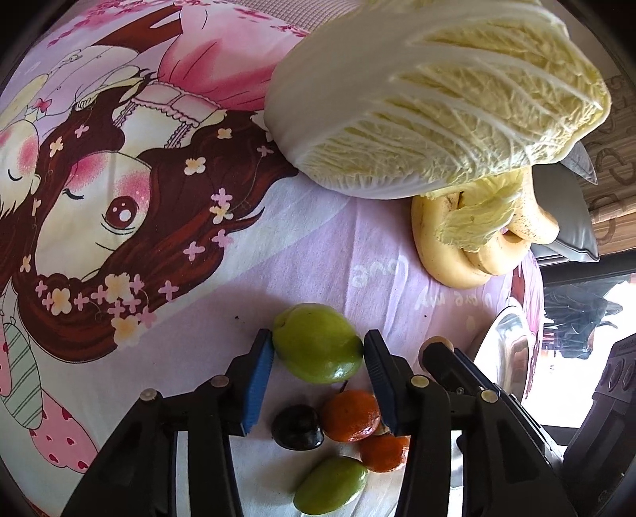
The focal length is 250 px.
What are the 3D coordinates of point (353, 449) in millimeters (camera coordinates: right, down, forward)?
(27, 129, 144)

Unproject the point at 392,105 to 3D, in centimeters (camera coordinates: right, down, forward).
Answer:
(2.7, -5.9, 6.8)

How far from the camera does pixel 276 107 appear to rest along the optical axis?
0.100 m

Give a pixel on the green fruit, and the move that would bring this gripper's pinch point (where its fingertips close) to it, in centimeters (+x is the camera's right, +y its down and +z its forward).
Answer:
(318, 343), offset (0.1, -0.3, -2.4)

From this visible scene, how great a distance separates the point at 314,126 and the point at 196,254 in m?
0.086

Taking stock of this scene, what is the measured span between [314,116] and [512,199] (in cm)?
10.0

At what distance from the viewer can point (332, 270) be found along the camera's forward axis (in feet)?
0.496

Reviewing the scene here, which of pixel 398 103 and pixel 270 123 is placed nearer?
pixel 398 103

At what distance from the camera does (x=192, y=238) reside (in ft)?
0.385

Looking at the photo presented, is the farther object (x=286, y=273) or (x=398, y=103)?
(x=286, y=273)

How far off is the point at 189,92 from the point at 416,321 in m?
0.243

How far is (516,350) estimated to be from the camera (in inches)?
10.00

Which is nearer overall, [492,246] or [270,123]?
[270,123]

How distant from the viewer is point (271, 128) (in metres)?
0.120

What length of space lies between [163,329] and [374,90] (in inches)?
5.55

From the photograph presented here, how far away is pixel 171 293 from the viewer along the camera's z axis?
4.29 inches

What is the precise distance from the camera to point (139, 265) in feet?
0.336

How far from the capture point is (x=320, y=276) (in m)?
0.147
